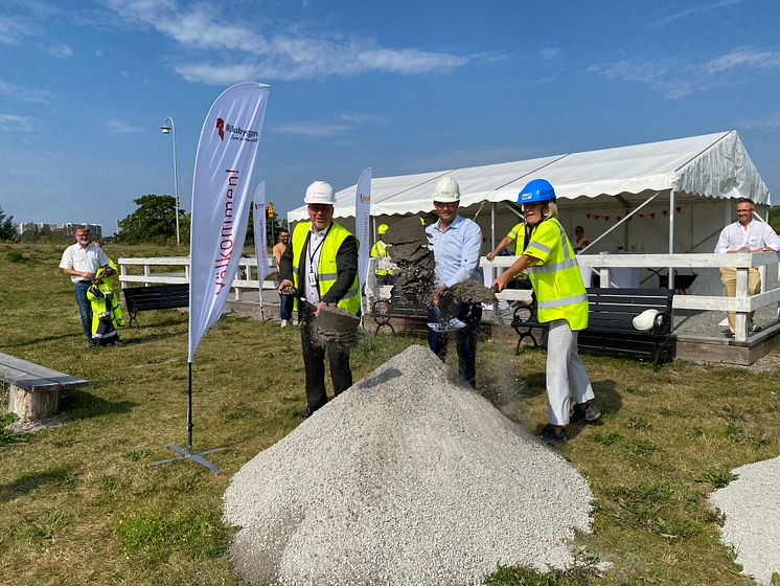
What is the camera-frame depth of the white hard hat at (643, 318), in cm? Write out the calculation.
Edge pixels: (632, 320), (656, 320)
Physical size across the line of sight ≈ 27.0 cm
Apparent size = 656 − 632 = 24 px
Focal length ≈ 590 px
Distance from the camera = focal length × physical size / apparent size = 590 × 27.0 / 24 = 663.8 cm
